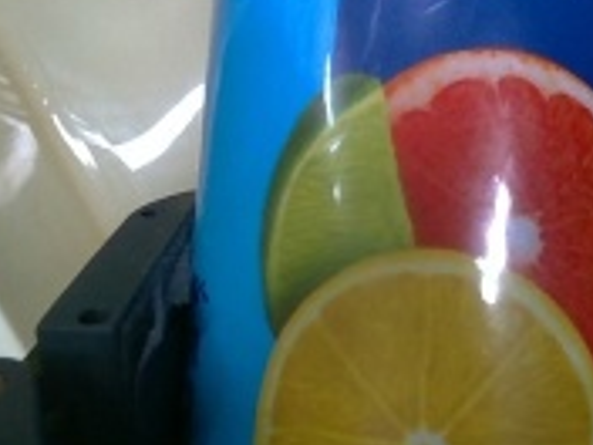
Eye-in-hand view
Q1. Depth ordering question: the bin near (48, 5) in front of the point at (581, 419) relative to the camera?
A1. Nope

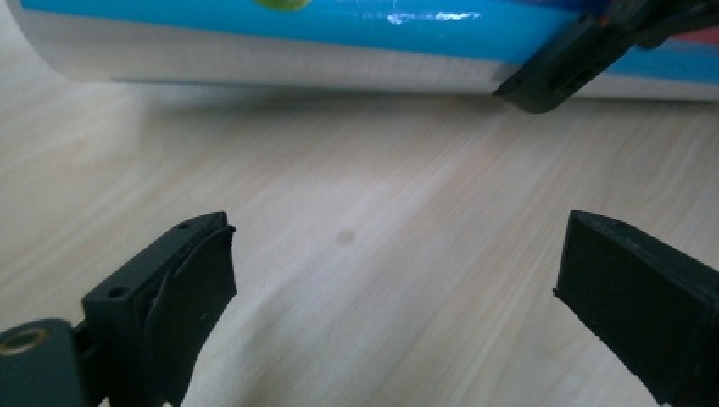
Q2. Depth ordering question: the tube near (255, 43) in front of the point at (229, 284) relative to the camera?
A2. Nope

